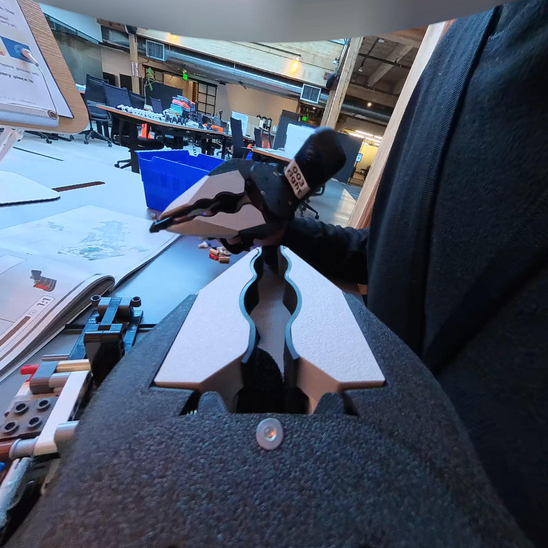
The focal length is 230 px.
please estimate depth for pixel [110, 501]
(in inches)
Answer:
1.6 in
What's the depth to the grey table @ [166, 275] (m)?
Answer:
0.296 m
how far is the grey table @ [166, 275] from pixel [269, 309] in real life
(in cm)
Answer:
14.0 cm
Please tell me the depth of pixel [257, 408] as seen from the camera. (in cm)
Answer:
17.9 cm
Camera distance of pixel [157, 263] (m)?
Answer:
0.313 m
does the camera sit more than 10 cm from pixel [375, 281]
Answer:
yes
